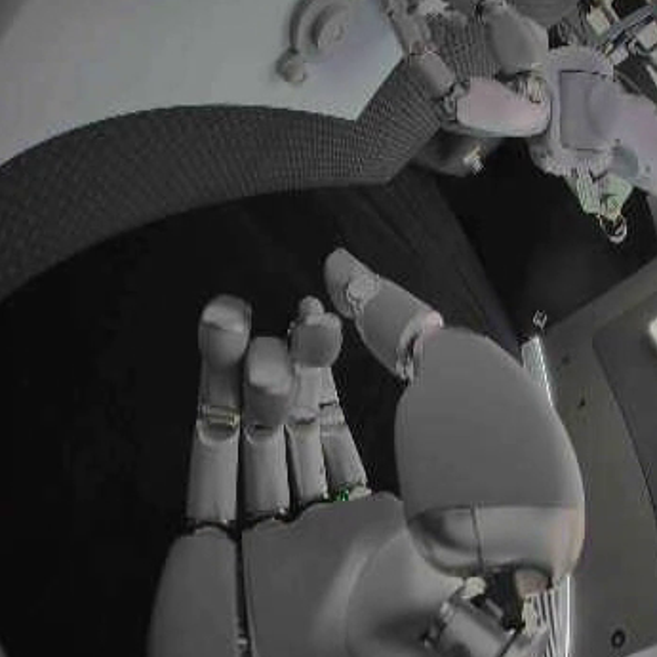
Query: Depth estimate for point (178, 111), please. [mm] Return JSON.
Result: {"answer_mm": 144}
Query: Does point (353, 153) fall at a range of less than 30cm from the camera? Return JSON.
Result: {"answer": false}
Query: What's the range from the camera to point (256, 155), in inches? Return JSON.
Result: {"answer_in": 9.7}
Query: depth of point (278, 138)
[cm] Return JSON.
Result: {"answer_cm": 25.0}
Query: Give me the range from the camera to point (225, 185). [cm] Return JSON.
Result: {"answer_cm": 25.2}
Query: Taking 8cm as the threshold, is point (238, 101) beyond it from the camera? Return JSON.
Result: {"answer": true}
